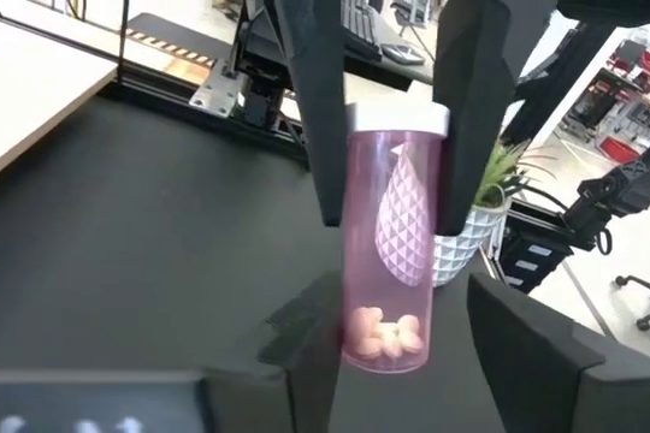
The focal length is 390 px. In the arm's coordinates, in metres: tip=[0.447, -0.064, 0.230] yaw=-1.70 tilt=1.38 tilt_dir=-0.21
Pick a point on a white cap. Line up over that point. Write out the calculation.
White cap: at (389, 113)
Going straight down, the gripper lands at: (408, 287)
Gap right in the image ≈ -0.026 m
Gap up in the image ≈ -0.002 m
Image right, in the arm's axes = (cos(yaw), sin(yaw)) = (cos(-1.70), sin(-1.70)) = (-0.129, -0.992)
Image up, in the arm's axes = (-sin(yaw), cos(yaw)) = (0.992, -0.129)
Move = gap right · image right + gap up · image up = -0.026 · (-0.129, -0.992) + (-0.002) · (0.992, -0.129) = (0.001, 0.026) m
Target = tip + move = (0.447, -0.064) + (0.001, 0.026) = (0.448, -0.038) m
Length of the move = √(0.001² + 0.026²) = 0.026 m
Lined up already (within 0.02 m)? 0.026 ≥ 0.02, so no
